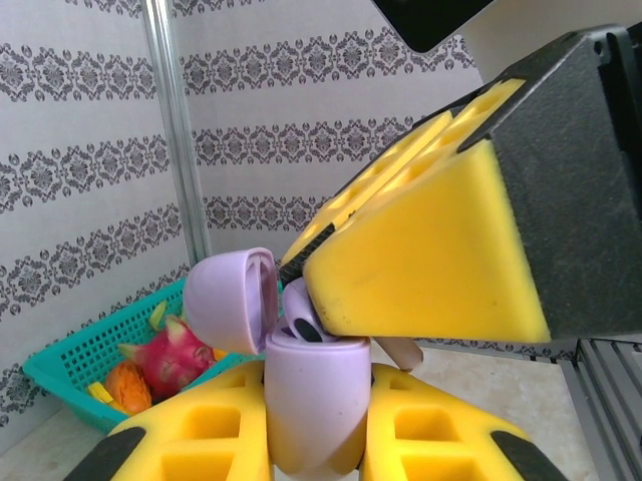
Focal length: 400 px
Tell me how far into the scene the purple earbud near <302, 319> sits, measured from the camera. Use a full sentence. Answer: The estimated depth of the purple earbud near <302, 319> from the camera is 7.4 cm.
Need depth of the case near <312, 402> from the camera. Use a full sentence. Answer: The camera sees the case near <312, 402> at a depth of 6.9 cm.
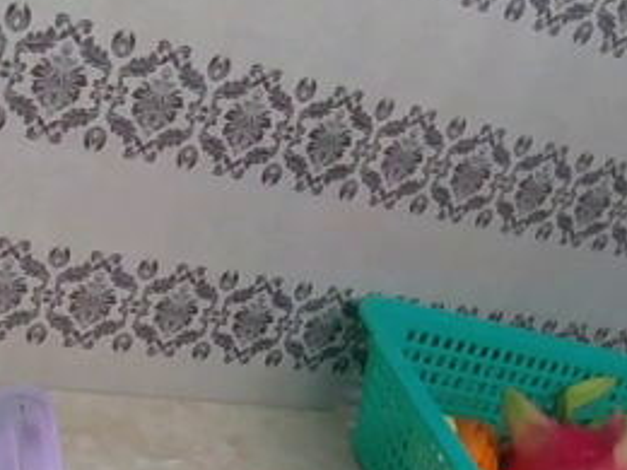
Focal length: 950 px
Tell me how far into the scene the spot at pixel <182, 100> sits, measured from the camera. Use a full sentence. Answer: The estimated depth of the spot at pixel <182, 100> from the camera is 55.9 cm.
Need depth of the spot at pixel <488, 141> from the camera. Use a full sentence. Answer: The camera sees the spot at pixel <488, 141> at a depth of 67.6 cm.
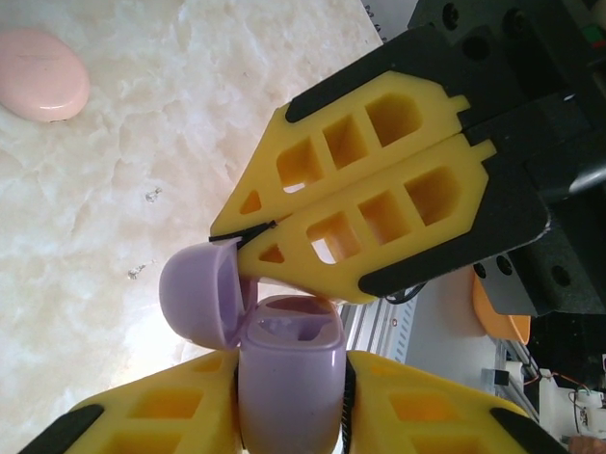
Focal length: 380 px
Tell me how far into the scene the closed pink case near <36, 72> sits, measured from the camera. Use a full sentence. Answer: The estimated depth of the closed pink case near <36, 72> from the camera is 19.5 cm.
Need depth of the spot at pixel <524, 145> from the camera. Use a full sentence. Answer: The camera sees the spot at pixel <524, 145> at a depth of 7.6 cm.
